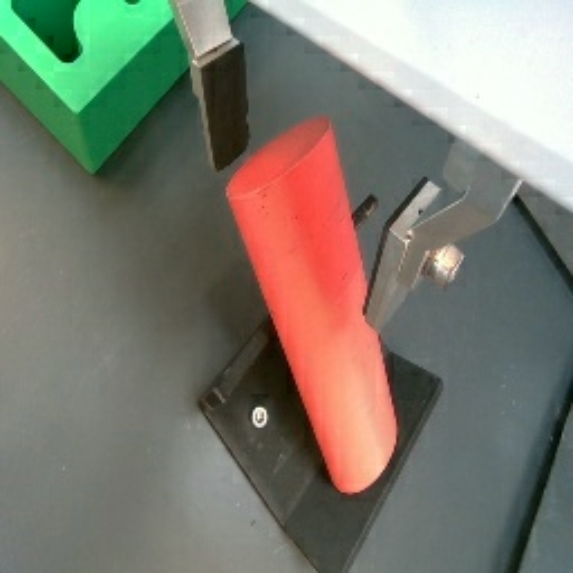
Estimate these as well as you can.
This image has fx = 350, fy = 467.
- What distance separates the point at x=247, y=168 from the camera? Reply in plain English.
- Maybe 5.7 inches.
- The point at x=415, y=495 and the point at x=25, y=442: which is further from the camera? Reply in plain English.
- The point at x=415, y=495 is further.
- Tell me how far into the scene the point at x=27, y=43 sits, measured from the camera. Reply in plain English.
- Maybe 7.0 inches.
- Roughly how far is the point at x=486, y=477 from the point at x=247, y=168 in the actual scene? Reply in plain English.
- Just about 10.3 inches.
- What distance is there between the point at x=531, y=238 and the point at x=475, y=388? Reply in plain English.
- It comes to 5.9 inches.
